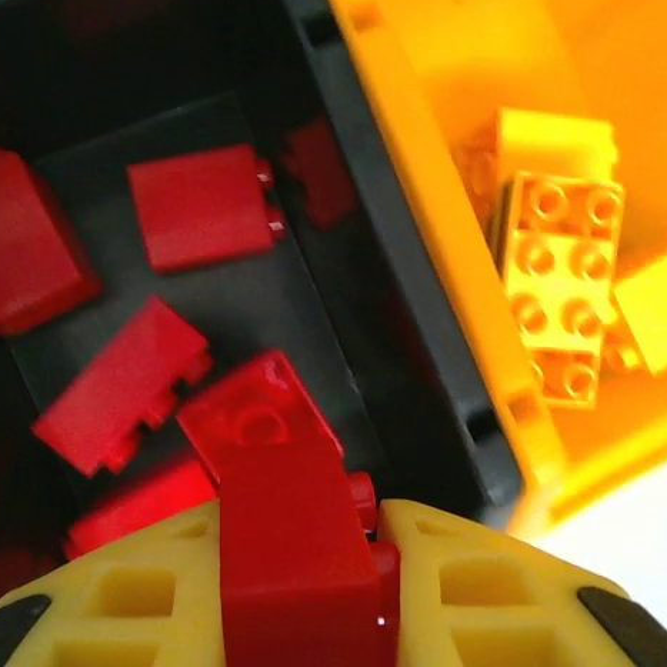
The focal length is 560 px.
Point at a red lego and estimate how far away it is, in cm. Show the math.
Pixel: (206, 213)
Endpoints: (138, 221), (262, 194)
Size in the image = √((262 - 138)² + (221 - 194)²) = 127 px
Real size ≈ 3.8 cm
Depth = focal length × real size / size in the image = 560 × 3.8 / 127 = 16.8 cm
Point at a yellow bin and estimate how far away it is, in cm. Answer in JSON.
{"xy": [650, 59], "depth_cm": 18.0}
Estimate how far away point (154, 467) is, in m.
0.170
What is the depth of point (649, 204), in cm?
20.2
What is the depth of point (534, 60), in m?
0.202
